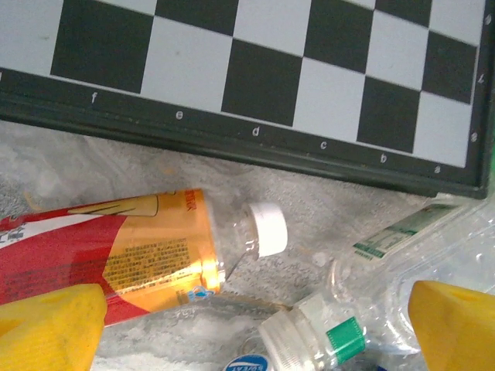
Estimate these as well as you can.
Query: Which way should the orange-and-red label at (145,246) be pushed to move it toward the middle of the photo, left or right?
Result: right
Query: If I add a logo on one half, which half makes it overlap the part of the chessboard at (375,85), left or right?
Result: right
